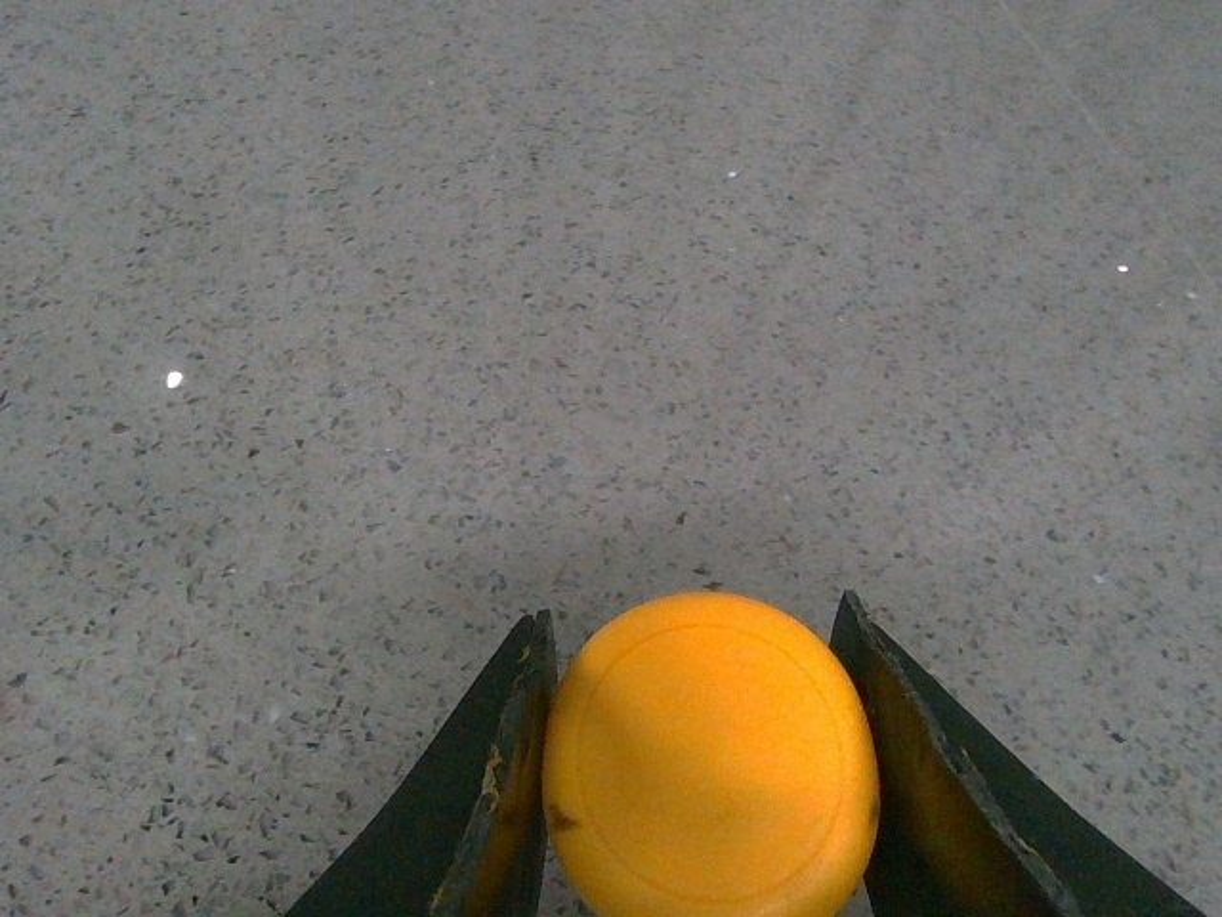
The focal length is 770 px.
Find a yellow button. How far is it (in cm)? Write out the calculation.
Pixel: (711, 768)
Edges: (545, 754), (873, 754)
Apparent size = 873 - 545 = 328 px
Physical size: about 3.4 cm
Distance from the camera = focal length * physical size / apparent size = 770 * 3.4 / 328 = 8.0 cm
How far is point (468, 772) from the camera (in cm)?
7.0
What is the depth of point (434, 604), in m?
0.16
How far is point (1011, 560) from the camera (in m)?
0.19
